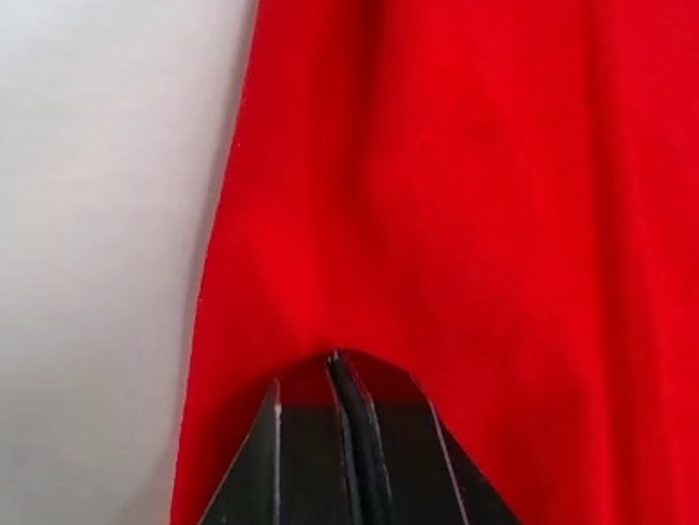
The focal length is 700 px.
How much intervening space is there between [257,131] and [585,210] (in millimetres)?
51

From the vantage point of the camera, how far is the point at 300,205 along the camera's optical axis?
0.098 m

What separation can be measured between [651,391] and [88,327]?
8.1 cm

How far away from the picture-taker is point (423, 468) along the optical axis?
6.7 cm

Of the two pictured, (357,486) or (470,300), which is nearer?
(357,486)

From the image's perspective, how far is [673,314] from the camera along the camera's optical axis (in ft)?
0.350

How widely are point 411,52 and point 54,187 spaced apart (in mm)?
58

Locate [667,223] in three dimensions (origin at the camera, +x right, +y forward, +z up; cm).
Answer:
(4.9, 11.3, 0.6)

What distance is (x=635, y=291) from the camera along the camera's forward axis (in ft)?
0.349

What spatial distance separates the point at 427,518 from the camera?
0.202ft

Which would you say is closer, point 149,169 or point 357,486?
point 357,486

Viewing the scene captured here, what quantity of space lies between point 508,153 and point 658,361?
0.121 ft

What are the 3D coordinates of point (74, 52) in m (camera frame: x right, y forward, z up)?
(-0.045, 0.113, 0.034)

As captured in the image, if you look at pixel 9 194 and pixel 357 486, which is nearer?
pixel 357 486

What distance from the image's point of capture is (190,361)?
0.302 feet

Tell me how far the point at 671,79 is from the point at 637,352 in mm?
50

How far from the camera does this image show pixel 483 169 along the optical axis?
0.104m

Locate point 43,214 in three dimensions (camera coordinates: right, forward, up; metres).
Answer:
(-0.047, 0.104, 0.007)

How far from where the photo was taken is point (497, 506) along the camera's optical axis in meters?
0.065

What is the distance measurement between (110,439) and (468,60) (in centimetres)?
7.6

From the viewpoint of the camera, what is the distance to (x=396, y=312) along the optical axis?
0.097 meters
